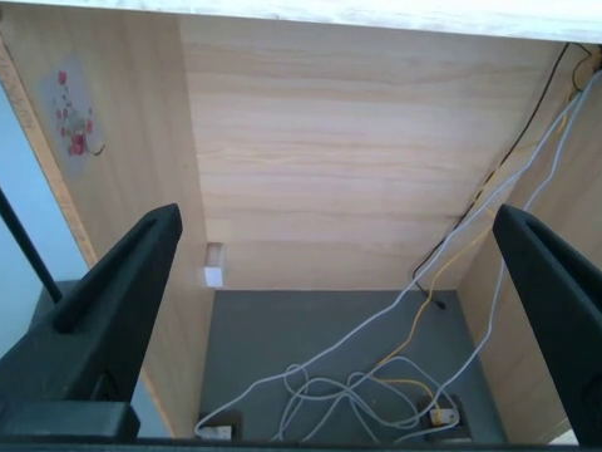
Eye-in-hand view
How far is the point at column 343, row 363 away from the point at column 64, row 20?
(1) 182.6 centimeters
(2) 712.1 centimeters
(3) 92.5 centimeters
(4) 360.6 centimeters
3
Give me the depth of the point at column 359, row 275.
(1) 191.5 centimeters
(2) 114.7 centimeters
2
For this photo, is the point at column 343, row 363 or the point at column 242, row 165 closer to the camera?
(1) the point at column 242, row 165
(2) the point at column 343, row 363
1
The point at column 413, row 347 further away than the point at column 64, row 20?
(1) No
(2) Yes
2
How far away from the viewer does the point at column 452, row 350 sit?
(1) 58.1 centimeters
(2) 109.5 centimeters
(3) 30.9 centimeters
2
Under 110 centimeters from the camera, the point at column 164, row 99?
(1) No
(2) Yes
2
what is distance between the point at column 164, row 99 and the point at column 413, row 347
(1) 29.3 centimeters
(2) 143.0 centimeters
(3) 49.7 centimeters
(4) 84.3 centimeters
4
